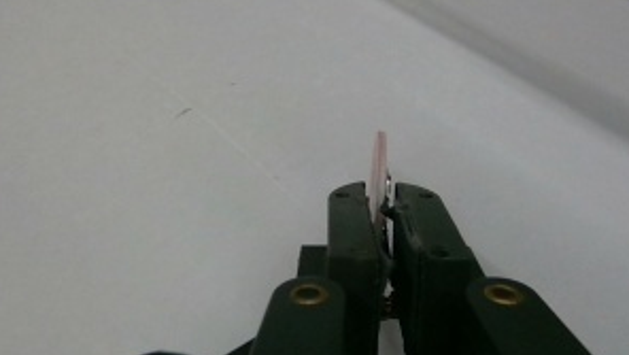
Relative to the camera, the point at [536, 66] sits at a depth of 0.156 metres.
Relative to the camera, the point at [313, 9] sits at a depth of 0.180 metres.
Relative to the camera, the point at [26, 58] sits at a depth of 0.177 metres.
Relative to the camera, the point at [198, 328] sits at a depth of 0.118 metres.
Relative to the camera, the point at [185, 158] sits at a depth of 0.147 metres.
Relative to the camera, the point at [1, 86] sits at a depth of 0.170 metres.
